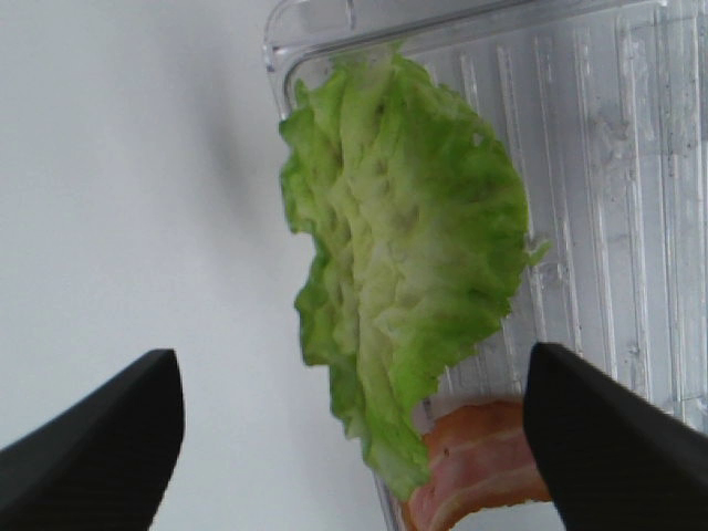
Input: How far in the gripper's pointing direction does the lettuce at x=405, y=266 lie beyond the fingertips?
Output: 0.052 metres.
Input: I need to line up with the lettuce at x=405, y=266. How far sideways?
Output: Right 0.017 metres.
